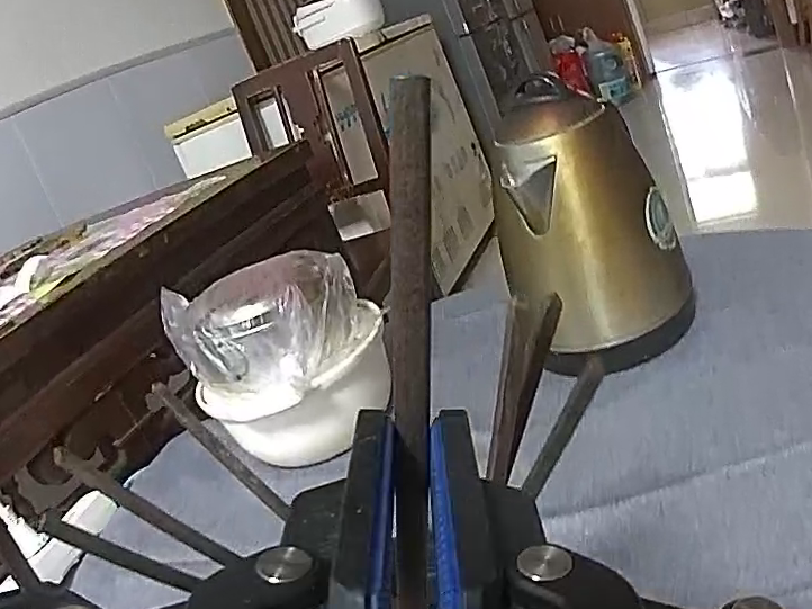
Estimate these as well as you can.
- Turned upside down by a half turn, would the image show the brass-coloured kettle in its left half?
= yes
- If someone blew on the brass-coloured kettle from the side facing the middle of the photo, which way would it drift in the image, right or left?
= right
